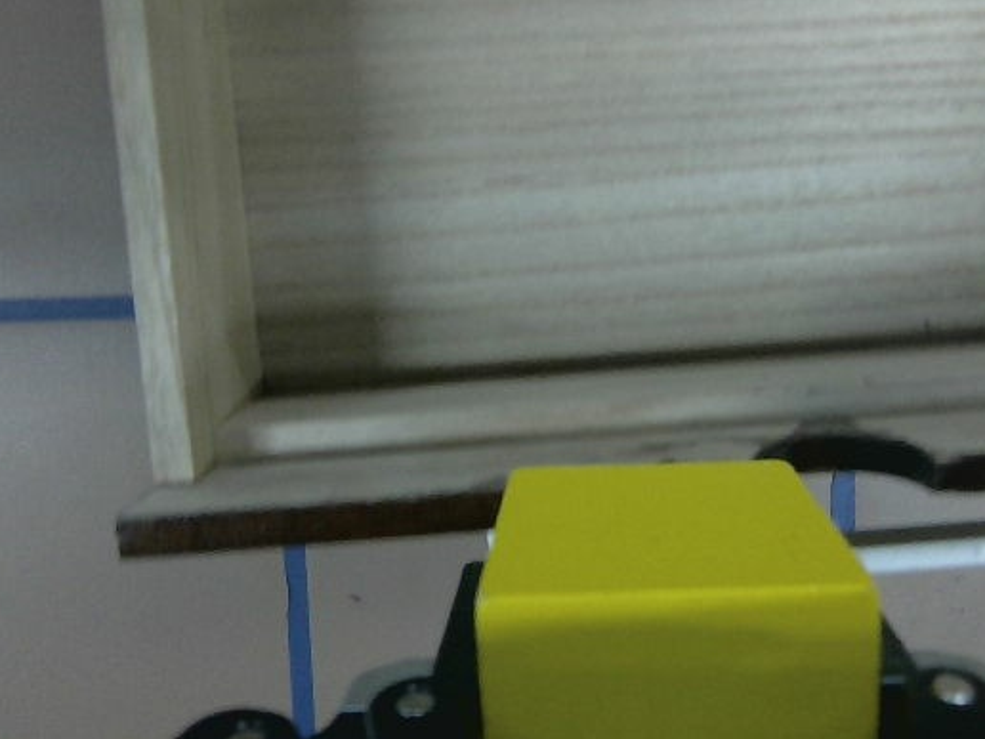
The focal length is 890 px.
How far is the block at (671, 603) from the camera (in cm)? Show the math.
Physical span ≈ 4.9 cm
Edge pixels: (476, 603), (879, 603)
Apparent span = 879 - 476 = 403 px
Depth = focal length × physical span / apparent span = 890 × 4.9 / 403 = 10.8 cm
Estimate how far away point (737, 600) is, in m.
0.108
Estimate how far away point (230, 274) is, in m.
0.245
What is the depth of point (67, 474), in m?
0.344
